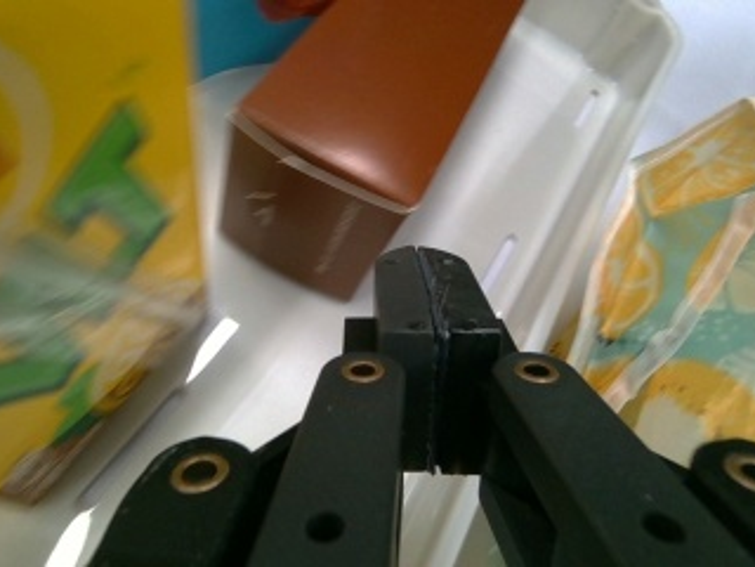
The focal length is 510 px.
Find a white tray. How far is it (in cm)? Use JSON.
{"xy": [513, 204], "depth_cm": 20.2}
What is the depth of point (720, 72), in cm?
29.0
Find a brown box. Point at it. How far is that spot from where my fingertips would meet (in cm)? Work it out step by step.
Where the fingertips would meet: at (411, 292), depth: about 11.2 cm
Brown box: at (350, 116), depth: about 12.4 cm
Ahead = object depth - fingertip depth = 12.4 - 11.2 = 1.2 cm
Right of the fingertips: about -1.4 cm
Down from the fingertips: about -4.2 cm
Straight-line distance = sqrt(ahead^2 + right^2 + down^2) = sqrt(1.2^2 + (-1.4)^2 + (-4.2)^2) = 4.6 cm
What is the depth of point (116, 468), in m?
0.125
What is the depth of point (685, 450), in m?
0.105
